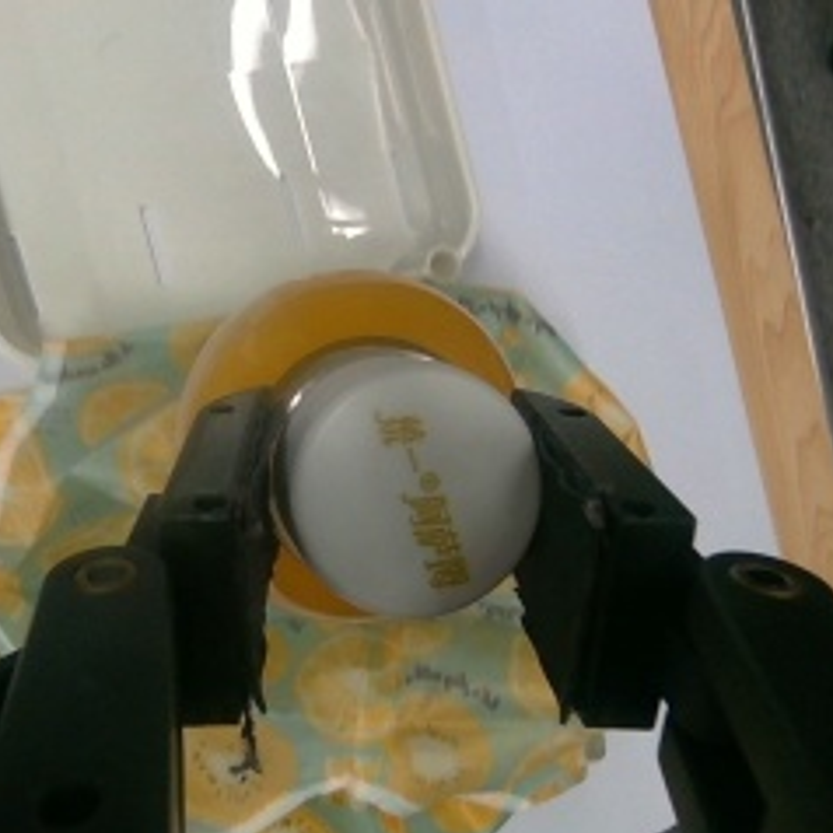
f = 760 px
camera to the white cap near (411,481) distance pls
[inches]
approximately 3.5 in
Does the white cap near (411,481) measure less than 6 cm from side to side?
yes
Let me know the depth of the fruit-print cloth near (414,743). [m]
approximately 0.285 m
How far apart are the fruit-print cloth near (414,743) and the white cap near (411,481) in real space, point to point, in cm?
approximately 22.8 cm
